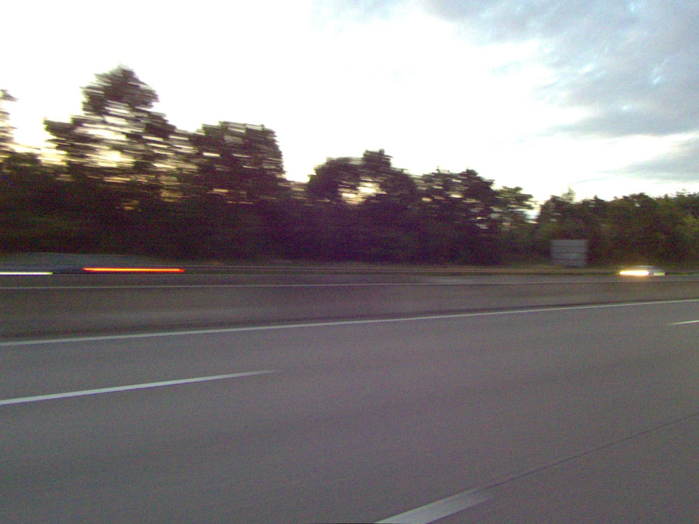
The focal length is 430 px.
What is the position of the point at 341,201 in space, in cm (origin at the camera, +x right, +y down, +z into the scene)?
(-73, -582, 4283)

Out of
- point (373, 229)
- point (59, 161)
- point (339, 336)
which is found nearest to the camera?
point (339, 336)

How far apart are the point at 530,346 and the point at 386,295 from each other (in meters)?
4.71

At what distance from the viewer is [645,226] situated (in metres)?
72.9

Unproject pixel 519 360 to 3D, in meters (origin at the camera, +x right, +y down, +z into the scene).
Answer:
(2.66, 1.49, 6.66)

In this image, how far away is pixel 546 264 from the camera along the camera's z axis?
5283cm

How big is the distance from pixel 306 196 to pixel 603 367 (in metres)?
38.0

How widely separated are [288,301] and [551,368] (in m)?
6.10

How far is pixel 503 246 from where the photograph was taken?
51.1 metres

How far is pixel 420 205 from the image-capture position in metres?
46.3

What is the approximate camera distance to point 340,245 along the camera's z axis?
40819 millimetres

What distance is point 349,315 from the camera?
11052 mm

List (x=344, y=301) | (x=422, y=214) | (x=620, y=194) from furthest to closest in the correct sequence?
(x=620, y=194)
(x=422, y=214)
(x=344, y=301)

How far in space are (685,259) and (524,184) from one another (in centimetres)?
4841

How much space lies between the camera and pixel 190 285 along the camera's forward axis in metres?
10.8

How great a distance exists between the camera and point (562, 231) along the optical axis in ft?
193

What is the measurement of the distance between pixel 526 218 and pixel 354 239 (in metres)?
22.6

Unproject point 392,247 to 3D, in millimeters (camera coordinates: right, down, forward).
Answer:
(4522, -1419, 44396)

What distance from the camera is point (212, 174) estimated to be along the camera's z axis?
113ft

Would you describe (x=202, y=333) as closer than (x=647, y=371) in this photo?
No

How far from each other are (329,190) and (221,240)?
13.1 metres

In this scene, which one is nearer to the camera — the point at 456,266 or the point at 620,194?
the point at 456,266
